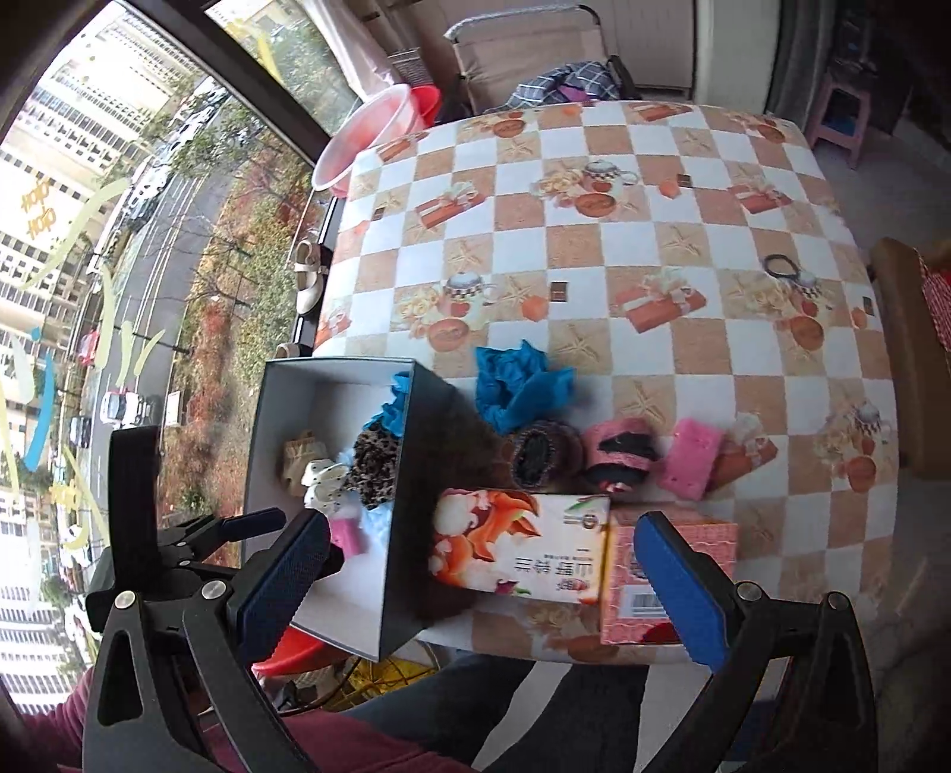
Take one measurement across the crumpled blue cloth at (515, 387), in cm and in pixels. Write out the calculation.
Real size ≈ 9.5 cm
Edge pixels: (474, 394), (575, 377)
Apparent size = √((575 − 474)² + (394 − 377)²) = 102 px
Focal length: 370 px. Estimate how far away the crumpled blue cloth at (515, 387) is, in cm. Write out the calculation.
Distance from the camera = focal length × real size / apparent size = 370 × 9.5 / 102 = 34.5 cm
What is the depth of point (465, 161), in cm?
45.4
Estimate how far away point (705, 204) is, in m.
0.34
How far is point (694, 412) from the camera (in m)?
0.32
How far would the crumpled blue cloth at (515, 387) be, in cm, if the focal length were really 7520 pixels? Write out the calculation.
Distance from the camera = focal length × real size / apparent size = 7520 × 9.5 / 102 = 700.4 cm
